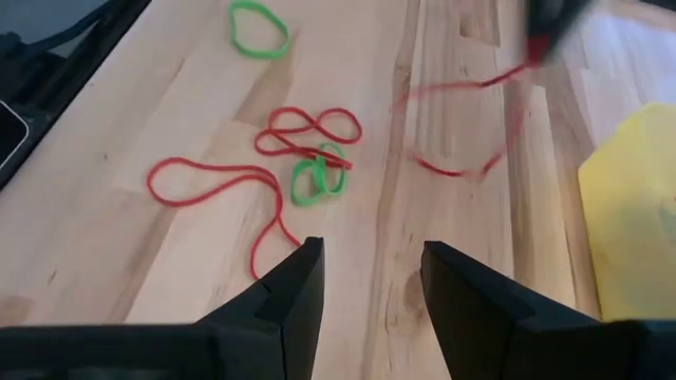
Prompt: Hey, is the translucent yellow bin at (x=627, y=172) within 30cm of your fingertips right now? (Y/N)
Response: Y

